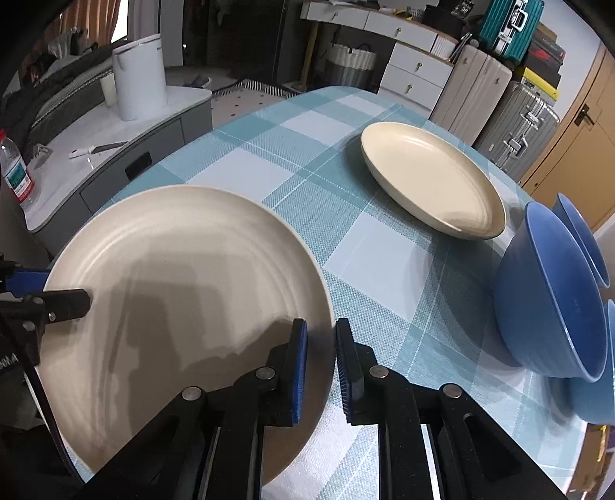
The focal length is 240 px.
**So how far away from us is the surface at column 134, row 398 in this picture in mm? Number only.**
93

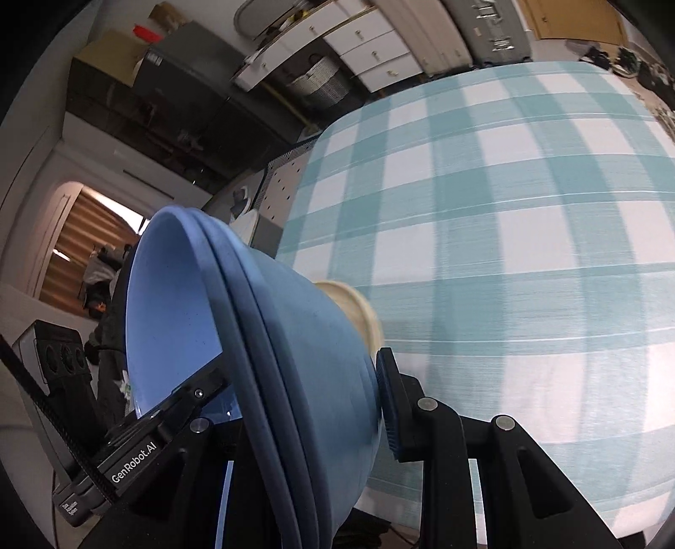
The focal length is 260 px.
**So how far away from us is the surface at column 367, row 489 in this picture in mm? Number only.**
205

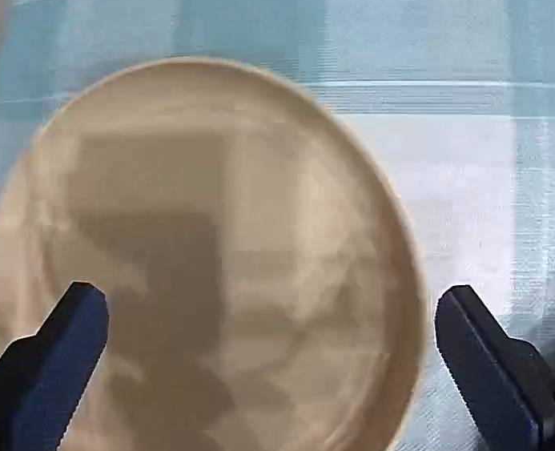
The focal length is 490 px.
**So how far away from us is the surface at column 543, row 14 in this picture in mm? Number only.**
166

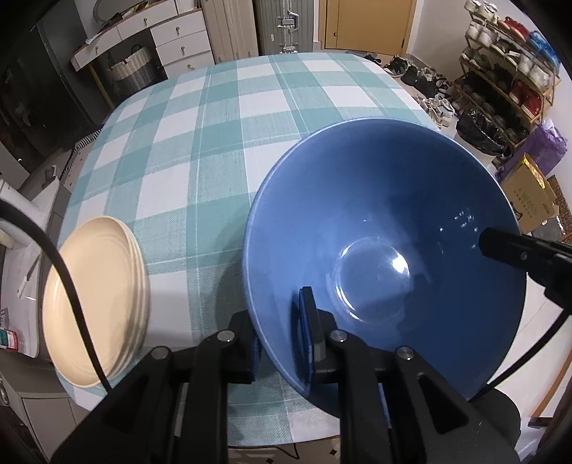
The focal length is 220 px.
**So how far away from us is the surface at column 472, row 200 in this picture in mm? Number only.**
113

